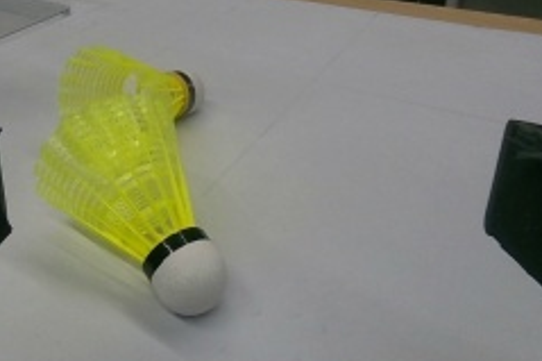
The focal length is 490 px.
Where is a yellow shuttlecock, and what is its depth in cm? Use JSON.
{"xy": [112, 182], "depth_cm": 18.2}
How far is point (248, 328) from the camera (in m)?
0.17
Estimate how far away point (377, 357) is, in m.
0.16
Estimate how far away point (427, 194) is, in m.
0.23
